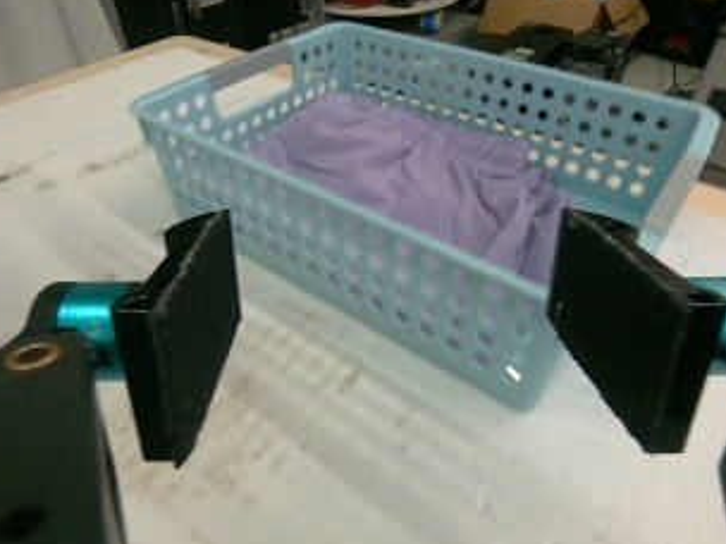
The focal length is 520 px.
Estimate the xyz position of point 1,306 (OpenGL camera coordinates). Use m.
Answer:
(-0.216, -0.021, -0.302)

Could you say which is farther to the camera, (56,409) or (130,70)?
(130,70)

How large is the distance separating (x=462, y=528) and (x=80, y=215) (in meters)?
0.329

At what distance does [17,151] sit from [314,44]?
27.4 cm

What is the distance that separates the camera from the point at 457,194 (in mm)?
344

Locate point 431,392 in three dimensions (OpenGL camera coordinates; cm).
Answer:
(3.3, -6.0, -25.6)

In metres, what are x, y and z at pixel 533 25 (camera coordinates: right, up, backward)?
(0.592, 0.858, -1.811)

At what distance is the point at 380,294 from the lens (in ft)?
0.858

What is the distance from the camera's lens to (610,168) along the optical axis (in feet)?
1.154

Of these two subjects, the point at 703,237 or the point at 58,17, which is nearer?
the point at 703,237

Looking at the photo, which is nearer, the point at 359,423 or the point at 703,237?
the point at 359,423

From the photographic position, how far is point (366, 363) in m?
0.270

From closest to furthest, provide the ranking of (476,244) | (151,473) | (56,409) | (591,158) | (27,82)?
(56,409) < (151,473) < (476,244) < (591,158) < (27,82)

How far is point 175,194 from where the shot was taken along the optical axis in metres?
0.346

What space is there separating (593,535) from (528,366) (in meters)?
0.070

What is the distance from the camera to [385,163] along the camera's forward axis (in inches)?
14.15

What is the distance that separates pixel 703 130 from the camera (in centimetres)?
28.8

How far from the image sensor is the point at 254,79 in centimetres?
56.4

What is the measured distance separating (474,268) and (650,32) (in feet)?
9.455

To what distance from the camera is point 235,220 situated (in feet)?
1.016

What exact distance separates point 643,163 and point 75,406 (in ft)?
1.192

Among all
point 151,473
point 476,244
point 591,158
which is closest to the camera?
point 151,473

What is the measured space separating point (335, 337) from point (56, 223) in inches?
9.12
